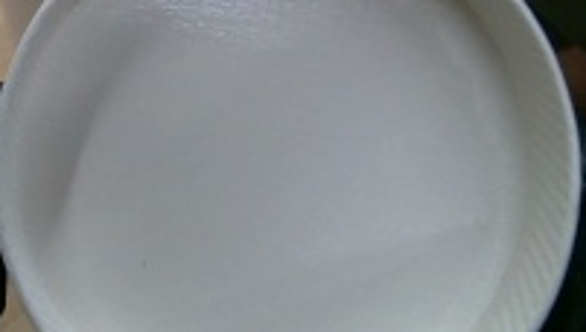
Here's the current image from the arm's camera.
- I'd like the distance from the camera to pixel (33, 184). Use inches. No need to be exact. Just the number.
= 3
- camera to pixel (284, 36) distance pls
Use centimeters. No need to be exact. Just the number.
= 8
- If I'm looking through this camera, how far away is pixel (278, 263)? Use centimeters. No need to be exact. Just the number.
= 9
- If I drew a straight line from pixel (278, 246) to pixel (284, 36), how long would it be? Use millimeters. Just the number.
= 28
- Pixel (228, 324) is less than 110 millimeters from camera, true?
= Yes
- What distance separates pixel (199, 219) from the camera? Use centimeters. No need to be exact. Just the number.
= 8
